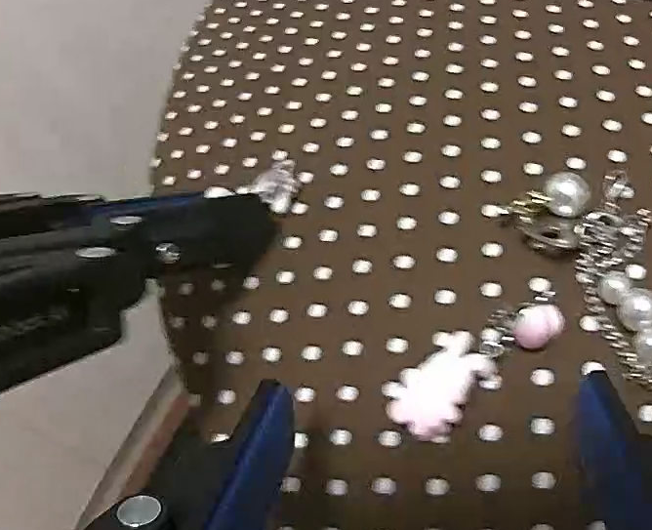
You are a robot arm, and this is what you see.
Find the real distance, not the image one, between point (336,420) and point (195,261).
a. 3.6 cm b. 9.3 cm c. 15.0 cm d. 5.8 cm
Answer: d. 5.8 cm
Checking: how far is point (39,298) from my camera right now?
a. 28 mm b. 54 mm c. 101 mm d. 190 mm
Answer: c. 101 mm
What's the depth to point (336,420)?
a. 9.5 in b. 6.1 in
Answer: b. 6.1 in
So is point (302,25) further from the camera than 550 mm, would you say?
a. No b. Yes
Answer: a. No
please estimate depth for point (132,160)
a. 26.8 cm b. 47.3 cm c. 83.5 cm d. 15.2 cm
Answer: c. 83.5 cm
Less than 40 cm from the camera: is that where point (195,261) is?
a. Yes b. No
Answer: a. Yes
